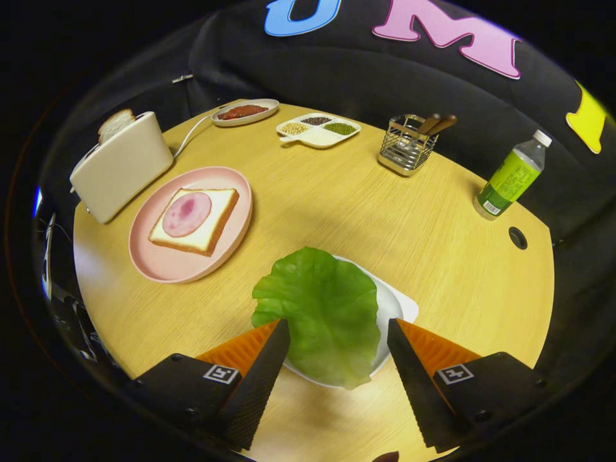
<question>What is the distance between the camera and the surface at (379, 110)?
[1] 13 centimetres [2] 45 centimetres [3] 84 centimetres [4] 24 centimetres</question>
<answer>2</answer>
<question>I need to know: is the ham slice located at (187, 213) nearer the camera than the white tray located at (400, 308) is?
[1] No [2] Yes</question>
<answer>1</answer>
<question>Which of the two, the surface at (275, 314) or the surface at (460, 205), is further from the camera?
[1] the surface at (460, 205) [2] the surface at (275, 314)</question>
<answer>1</answer>
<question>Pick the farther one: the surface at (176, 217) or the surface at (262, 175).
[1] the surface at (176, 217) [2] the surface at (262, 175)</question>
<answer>2</answer>
